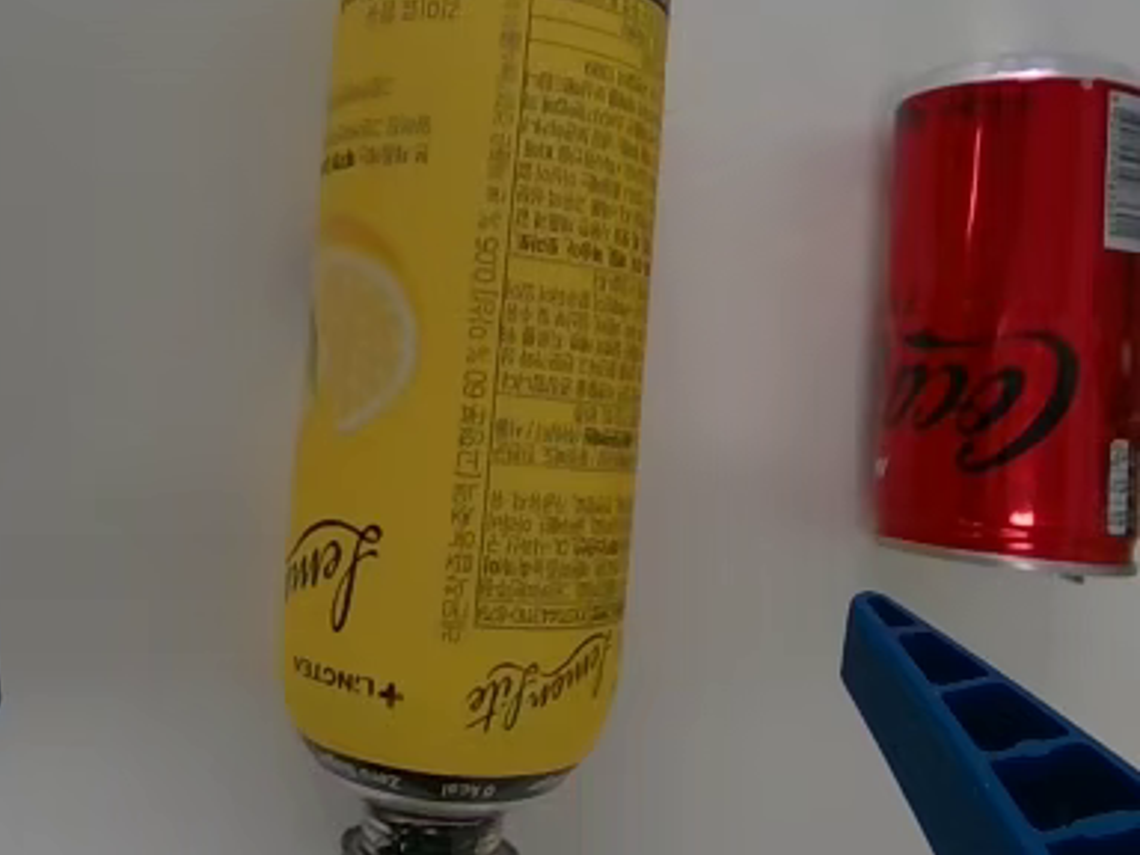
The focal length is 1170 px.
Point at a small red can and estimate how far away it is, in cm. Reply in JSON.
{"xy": [1013, 230], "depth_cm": 23.3}
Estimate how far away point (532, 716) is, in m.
0.189
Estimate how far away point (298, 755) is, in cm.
24.1
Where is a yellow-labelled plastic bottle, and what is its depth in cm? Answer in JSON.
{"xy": [464, 488], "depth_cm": 18.8}
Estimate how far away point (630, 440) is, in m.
0.206
